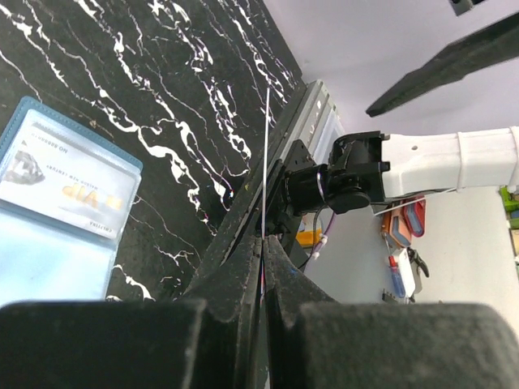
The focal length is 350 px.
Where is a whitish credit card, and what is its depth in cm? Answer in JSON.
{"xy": [59, 181], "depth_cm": 24.8}
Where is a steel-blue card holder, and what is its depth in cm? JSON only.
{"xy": [16, 255], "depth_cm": 22.1}
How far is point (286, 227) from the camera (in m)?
0.477
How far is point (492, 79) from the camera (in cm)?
59.3
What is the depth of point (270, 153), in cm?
50.8
